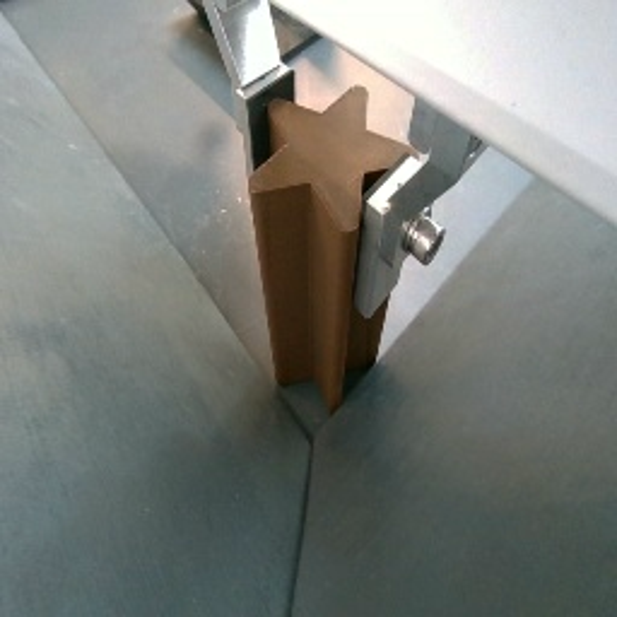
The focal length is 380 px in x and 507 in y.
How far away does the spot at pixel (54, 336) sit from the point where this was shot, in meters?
Roughly 0.133 meters from the viewpoint.
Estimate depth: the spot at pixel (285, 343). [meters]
0.165 meters, roughly.
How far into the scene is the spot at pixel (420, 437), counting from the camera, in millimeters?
Its depth is about 131 millimeters.
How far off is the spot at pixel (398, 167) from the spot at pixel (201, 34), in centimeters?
Close to 32.5 centimeters.
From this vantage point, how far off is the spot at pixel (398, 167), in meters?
0.107 meters.
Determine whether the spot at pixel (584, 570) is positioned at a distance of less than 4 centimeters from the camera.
No
